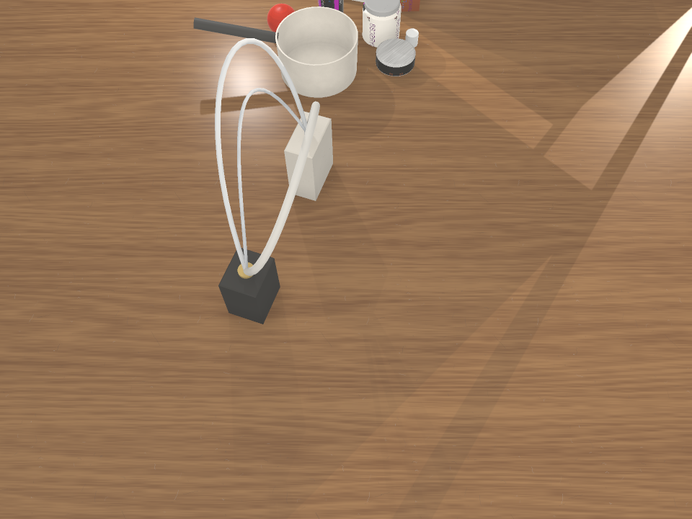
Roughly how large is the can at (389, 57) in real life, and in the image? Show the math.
Actual size ≈ 8.3 cm
Opposite edges: (375, 57), (414, 57)
Apparent size = 414 - 375 = 39 px
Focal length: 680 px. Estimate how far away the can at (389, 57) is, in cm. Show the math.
Distance from the camera = focal length × actual size / apparent size = 680 × 8.3 / 39 = 144.7 cm
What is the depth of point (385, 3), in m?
1.426
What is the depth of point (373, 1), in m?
1.429
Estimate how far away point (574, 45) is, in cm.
150.1
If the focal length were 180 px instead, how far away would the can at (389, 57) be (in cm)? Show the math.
Distance from the camera = focal length × actual size / apparent size = 180 × 8.3 / 39 = 38.3 cm
